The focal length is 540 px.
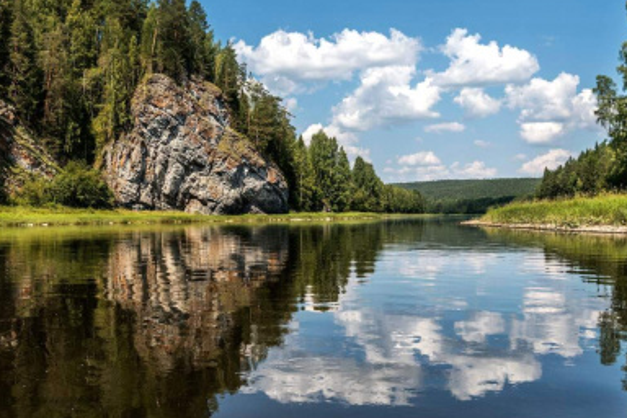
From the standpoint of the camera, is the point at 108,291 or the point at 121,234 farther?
the point at 121,234

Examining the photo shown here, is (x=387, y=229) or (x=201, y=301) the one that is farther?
(x=387, y=229)

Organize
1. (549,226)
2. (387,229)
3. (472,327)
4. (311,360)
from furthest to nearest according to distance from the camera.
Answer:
(387,229), (549,226), (472,327), (311,360)

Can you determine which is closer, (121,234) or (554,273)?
(554,273)

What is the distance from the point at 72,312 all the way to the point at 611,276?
1941 cm

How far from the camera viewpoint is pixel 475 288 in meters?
19.5

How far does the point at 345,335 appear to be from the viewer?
1180 cm

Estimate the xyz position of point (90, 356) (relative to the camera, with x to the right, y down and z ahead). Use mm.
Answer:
(-4002, 2658, 9129)

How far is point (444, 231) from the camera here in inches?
2981

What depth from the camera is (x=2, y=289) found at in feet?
52.8

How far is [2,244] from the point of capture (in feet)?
116

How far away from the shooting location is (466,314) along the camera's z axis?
576 inches

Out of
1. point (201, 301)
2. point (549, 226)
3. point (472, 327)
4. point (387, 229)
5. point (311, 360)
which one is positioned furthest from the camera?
point (387, 229)

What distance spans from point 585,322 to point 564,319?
0.48 m

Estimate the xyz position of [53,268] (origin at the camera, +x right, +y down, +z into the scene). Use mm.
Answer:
(-11377, 2615, 22045)

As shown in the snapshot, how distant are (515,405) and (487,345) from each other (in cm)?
353

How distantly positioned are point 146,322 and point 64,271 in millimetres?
10936

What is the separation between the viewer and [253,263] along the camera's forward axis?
27.1 meters

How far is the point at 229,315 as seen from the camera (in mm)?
13449

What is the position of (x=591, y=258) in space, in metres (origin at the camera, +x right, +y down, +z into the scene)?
(13.81, 2.55, 29.45)

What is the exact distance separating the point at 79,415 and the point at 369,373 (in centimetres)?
468

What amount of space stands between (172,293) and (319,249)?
2239 cm

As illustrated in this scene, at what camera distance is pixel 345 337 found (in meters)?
11.7
